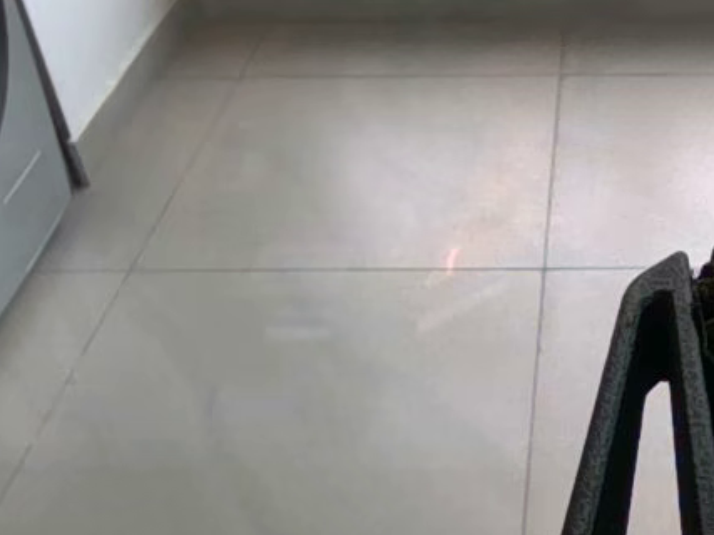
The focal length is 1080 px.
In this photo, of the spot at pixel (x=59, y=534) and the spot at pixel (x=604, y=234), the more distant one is the spot at pixel (x=604, y=234).
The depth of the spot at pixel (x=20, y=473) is 4.3 ft.
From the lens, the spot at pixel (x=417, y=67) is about 6.0 ft away.
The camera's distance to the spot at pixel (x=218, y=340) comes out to 4.7 ft.
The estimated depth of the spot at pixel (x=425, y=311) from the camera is 4.6 ft.
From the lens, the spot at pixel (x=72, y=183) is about 5.5 ft away.
